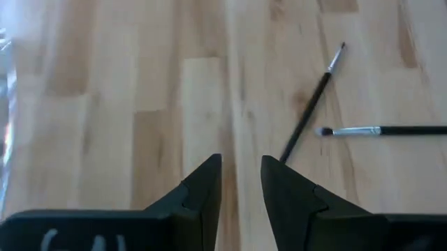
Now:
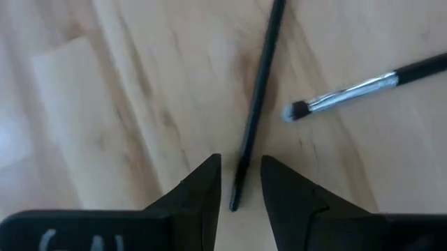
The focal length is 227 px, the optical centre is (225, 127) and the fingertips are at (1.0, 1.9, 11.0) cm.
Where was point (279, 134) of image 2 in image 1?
[310, 143]
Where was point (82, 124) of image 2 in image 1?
[200, 102]
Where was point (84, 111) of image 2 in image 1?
[204, 97]
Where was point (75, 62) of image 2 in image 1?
[208, 69]
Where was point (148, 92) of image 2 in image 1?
[244, 98]
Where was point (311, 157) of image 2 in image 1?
[325, 163]
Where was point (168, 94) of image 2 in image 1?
[254, 102]
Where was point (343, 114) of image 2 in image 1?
[349, 142]
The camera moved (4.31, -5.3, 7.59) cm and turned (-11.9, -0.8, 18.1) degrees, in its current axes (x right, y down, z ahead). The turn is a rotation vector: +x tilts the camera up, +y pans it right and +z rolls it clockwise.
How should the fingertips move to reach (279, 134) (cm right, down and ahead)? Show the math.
Same point in image 1: (310, 143)
Lens distortion: small
Without the rotation = (310, 143) rotated by (11.9, 0.8, -18.1) degrees = (309, 68)
Disparity in y = 68 - 134 = -66 px
Pixels from centre = 68 - 127 = -59 px
Depth = (focal length · move down - pixels from centre · move ahead) / disparity = (227 · (-5.3) - (-59) · 7.59) / (-66) = (-1203.1 - (-447.81)) / (-66) = -755.29 / (-66) = 11.4 cm
Right of the camera = (x - centre x) · depth / focal length = (279 - 225) · 11.4 / 227 = 2.7 cm
Down from the camera = (y - centre y) · depth / focal length = (134 - 127) · 11.4 / 227 = 0.4 cm
Offset = (right, down, depth) - fingertips = (2.7, 0.4, 11.4) - (1.0, 1.9, 11.0) = (1.7, -1.5, 0.4) cm
Between the fingers? maybe
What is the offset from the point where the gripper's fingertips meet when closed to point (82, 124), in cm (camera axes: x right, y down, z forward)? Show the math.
Same point in image 1: (200, 102)
Lens distortion: small
Without the rotation = (200, 102) rotated by (11.9, 0.8, -18.1) degrees = (188, 62)
Disparity in x = 188 - 82 = 106 px
Pixels from centre = 188 - 225 = -37 px
Depth = (focal length · move right - pixels from centre · move ahead) / disparity = (227 · 4.31 - (-37) · 7.59) / 106 = (978.37 - (-280.83)) / 106 = 1259.2 / 106 = 11.9 cm
Right of the camera = (x - centre x) · depth / focal length = (82 - 225) · 11.9 / 227 = -7.5 cm
Down from the camera = (y - centre y) · depth / focal length = (124 - 127) · 11.9 / 227 = -0.2 cm
Offset = (right, down, depth) - fingertips = (-7.5, -0.2, 11.9) - (1.0, 1.9, 11.0) = (-8.5, -2.1, 0.9) cm
Between the fingers? no
